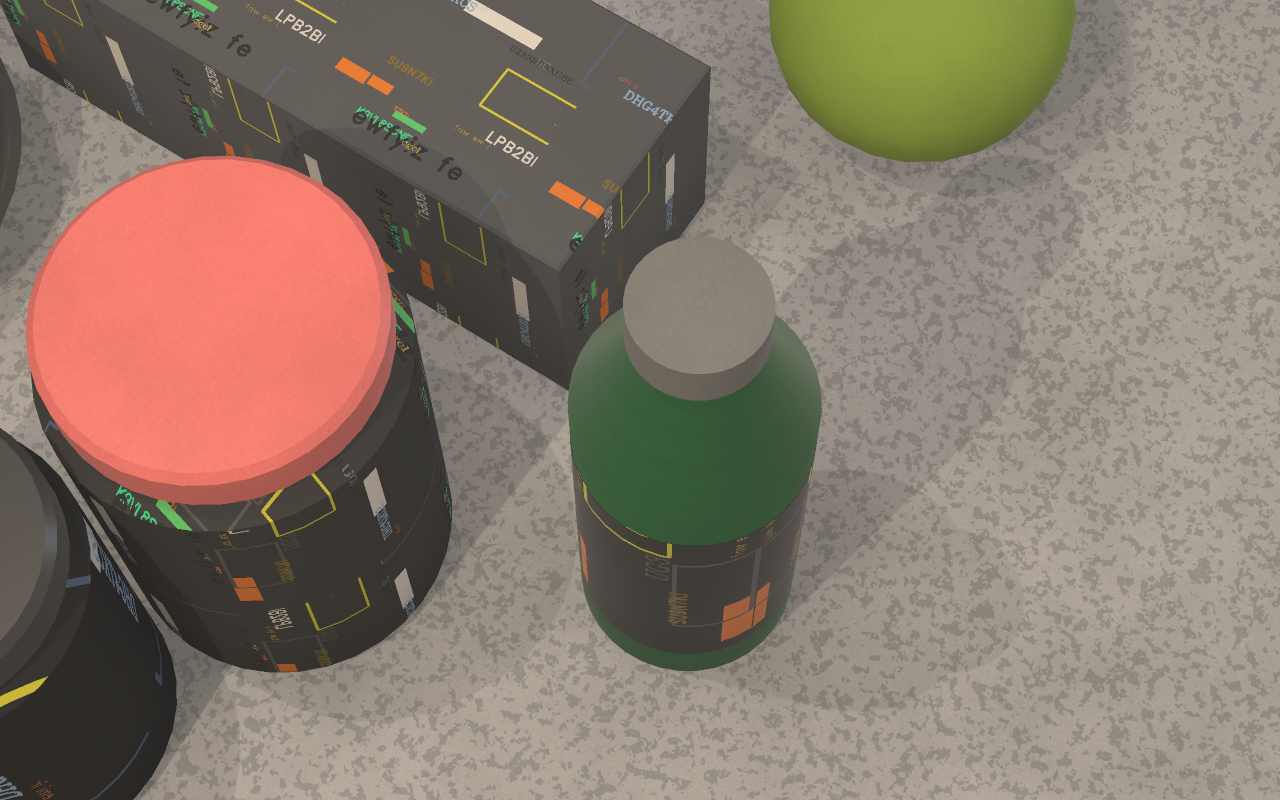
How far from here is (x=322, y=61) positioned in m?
0.575

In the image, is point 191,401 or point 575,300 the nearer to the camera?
point 191,401

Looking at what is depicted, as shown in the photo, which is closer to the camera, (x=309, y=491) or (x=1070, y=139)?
(x=309, y=491)

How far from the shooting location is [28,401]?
61.9 cm

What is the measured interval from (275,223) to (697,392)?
103 mm

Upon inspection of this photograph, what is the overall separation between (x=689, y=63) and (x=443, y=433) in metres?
0.120

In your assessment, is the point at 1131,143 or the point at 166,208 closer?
the point at 166,208

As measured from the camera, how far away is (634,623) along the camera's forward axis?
0.564 meters

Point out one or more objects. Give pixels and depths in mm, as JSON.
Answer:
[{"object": "bottle", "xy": [692, 457], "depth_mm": 475}]

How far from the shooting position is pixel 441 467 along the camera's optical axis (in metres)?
0.569

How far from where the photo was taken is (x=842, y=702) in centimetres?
58.5

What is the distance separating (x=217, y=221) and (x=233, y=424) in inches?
1.87

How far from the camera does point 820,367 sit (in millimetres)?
622

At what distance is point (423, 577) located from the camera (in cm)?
58.0

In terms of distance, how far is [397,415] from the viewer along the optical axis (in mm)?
498

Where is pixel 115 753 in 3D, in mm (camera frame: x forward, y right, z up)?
(541, -123, -83)

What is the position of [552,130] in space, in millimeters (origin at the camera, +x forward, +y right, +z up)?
(567, -21, 66)

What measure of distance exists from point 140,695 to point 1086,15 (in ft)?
1.077
